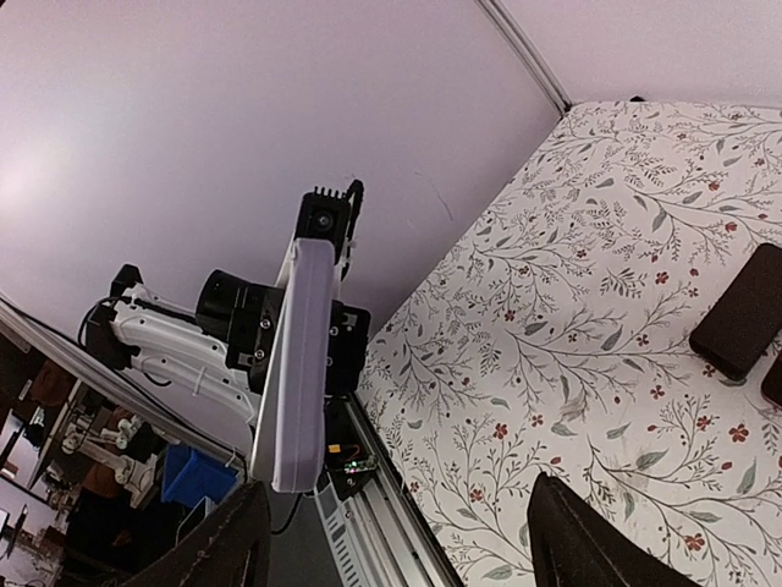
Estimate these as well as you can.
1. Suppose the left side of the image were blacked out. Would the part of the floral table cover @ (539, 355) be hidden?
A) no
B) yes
A
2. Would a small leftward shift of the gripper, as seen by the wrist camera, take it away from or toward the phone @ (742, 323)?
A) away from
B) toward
A
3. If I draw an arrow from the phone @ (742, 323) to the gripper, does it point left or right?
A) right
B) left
B
